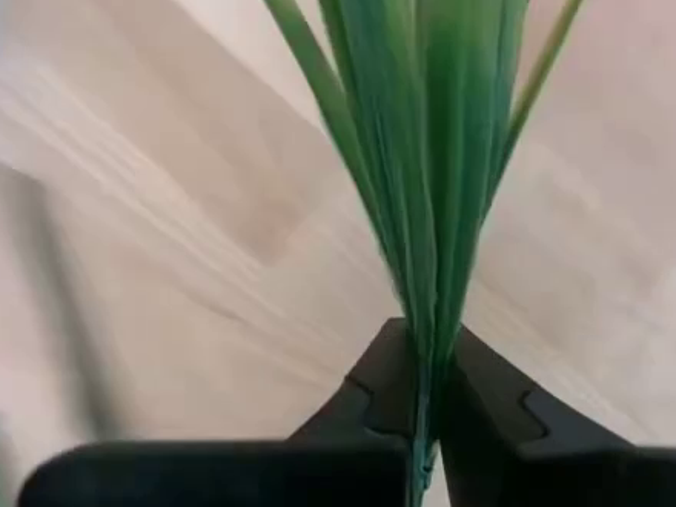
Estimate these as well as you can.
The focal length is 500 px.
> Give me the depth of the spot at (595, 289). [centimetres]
15.8 cm
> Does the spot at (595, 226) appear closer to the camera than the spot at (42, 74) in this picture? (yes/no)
Yes
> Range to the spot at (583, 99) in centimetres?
15.6 cm
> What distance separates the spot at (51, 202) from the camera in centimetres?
19.2 cm
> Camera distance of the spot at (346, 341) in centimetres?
17.4 cm
